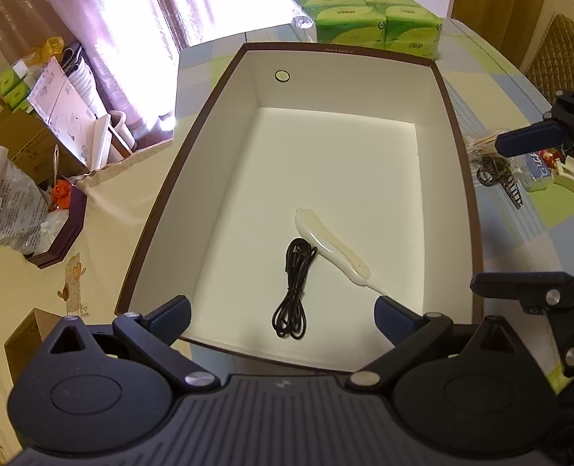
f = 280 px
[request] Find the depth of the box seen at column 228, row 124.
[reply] about 31.0 cm
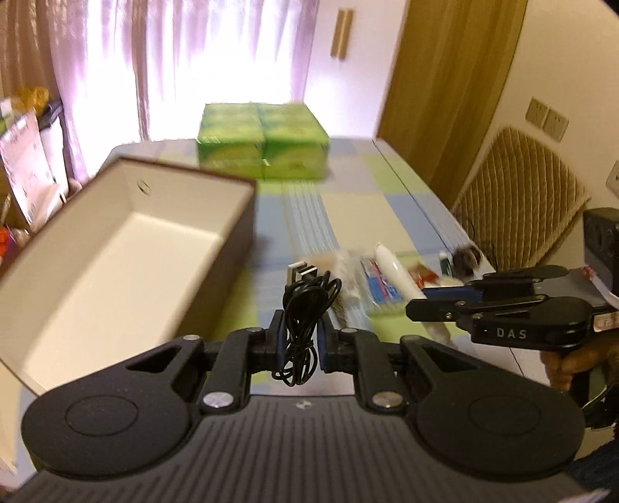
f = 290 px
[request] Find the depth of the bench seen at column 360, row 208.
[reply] about 55.4 cm
